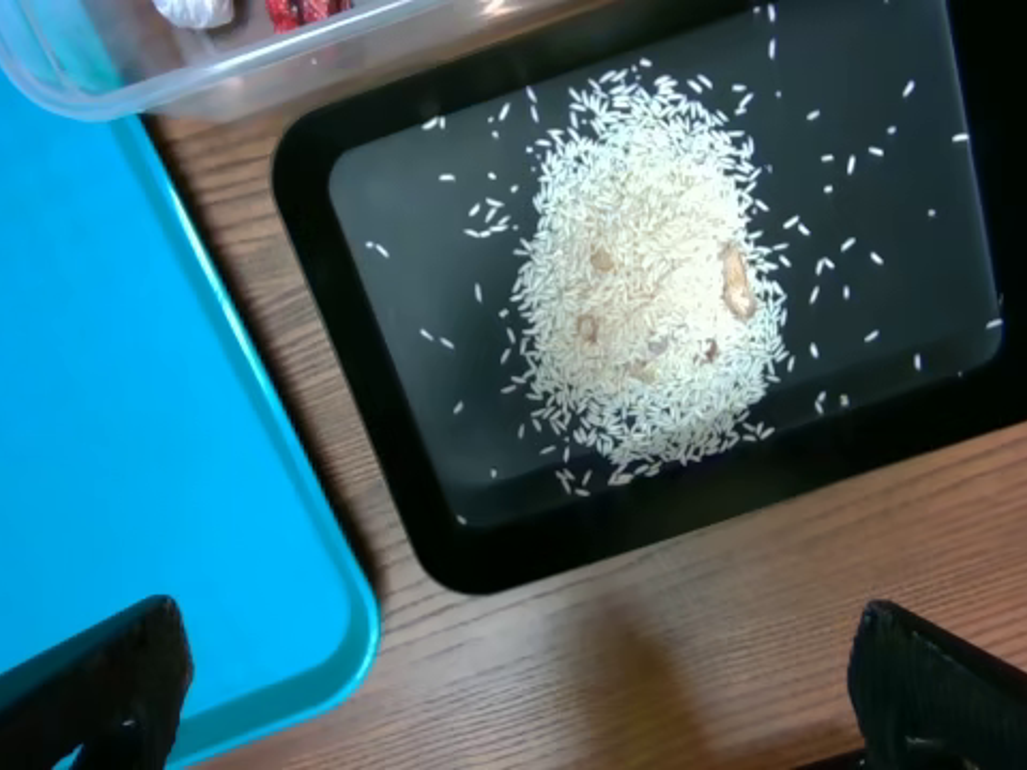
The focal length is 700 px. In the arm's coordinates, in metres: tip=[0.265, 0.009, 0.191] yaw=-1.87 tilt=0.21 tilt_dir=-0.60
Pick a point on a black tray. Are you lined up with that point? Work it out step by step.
Black tray: pixel (989, 257)
Going straight down, the gripper lands at: (488, 359)
Error right in the picture ≈ 0.207 m
Error up in the picture ≈ 0.043 m
Picture right, in the arm's axes = (cos(yaw), sin(yaw)) = (cos(-1.87), sin(-1.87)) = (-0.295, -0.956)
Picture up, in the arm's axes = (-sin(yaw), cos(yaw)) = (0.956, -0.295)
Move = error right × picture right + error up × picture up = 0.207 × (-0.295, -0.956) + 0.043 × (0.956, -0.295) = (-0.020, -0.211) m
New position = tip + move = (0.265, 0.009) + (-0.020, -0.211) = (0.245, -0.202) m
Distance to move = √((-0.020)² + (-0.211)²) = 0.212 m
Lined up (within 0.02 m)? 0.212 ≥ 0.02, so no
